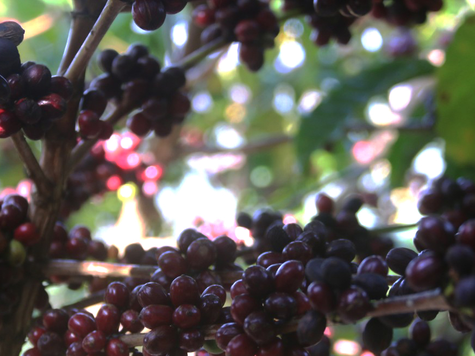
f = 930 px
Prompt: How far away does the thin twig near (114, 270) sit from the point where this was shot?
[1] 735mm [2] 427mm
Response: [2] 427mm

Prompt: The spot at pixel (124, 303) vs the cluster of coffee cherries near (460, 262): is the first one nearer the camera?
[1] No [2] Yes
Response: [1] No

Prompt: How far do you reckon the cluster of coffee cherries near (460, 262) is from the thin twig near (114, 270)?
[1] 169mm [2] 321mm [3] 612mm [4] 89mm
Response: [1] 169mm

Prompt: What distance is the spot at pixel (134, 69) from the camera at?
[1] 995mm [2] 220mm [3] 468mm
Response: [3] 468mm

Prompt: does the spot at pixel (120, 156) sit further than 1000mm away from the lens
[1] No [2] Yes
Response: [1] No

